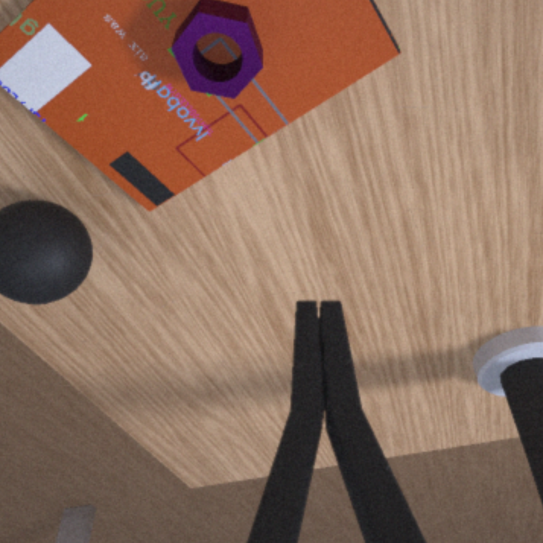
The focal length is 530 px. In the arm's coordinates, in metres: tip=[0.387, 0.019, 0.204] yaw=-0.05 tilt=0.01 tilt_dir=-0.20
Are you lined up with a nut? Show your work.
Nut: at (206, 69)
Where the gripper would land: (292, 24)
Gap right in the image ≈ -0.044 m
Gap up in the image ≈ -0.017 m
Image right, in the arm's axes = (cos(yaw), sin(yaw)) = (cos(-0.05), sin(-0.05)) = (0.999, -0.050)
Image up, in the arm's axes = (-sin(yaw), cos(yaw)) = (0.050, 0.999)
Move = gap right · image right + gap up · image up = -0.044 · (0.999, -0.050) + (-0.017) · (0.050, 0.999) = (-0.045, -0.015) m
Goal = tip + move = (0.387, 0.019) + (-0.045, -0.015) = (0.342, 0.004) m
Length of the move = √((-0.045)² + (-0.015)²) = 0.047 m
Lined up (within 0.02 m)? 0.047 ≥ 0.02, so no
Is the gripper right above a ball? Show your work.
Ball: at (34, 251)
Where the gripper would land: (292, 24)
Gap right in the image ≈ -0.150 m
Gap up in the image ≈ -0.111 m
Image right, in the arm's axes = (cos(yaw), sin(yaw)) = (cos(-0.05), sin(-0.05)) = (0.999, -0.050)
Image up, in the arm's axes = (-sin(yaw), cos(yaw)) = (0.050, 0.999)
Move = gap right · image right + gap up · image up = -0.150 · (0.999, -0.050) + (-0.111) · (0.050, 0.999) = (-0.155, -0.103) m
Goal = tip + move = (0.387, 0.019) + (-0.155, -0.103) = (0.232, -0.084) m
Length of the move = √((-0.155)² + (-0.103)²) = 0.186 m
Lined up (within 0.02 m)? 0.186 ≥ 0.02, so no
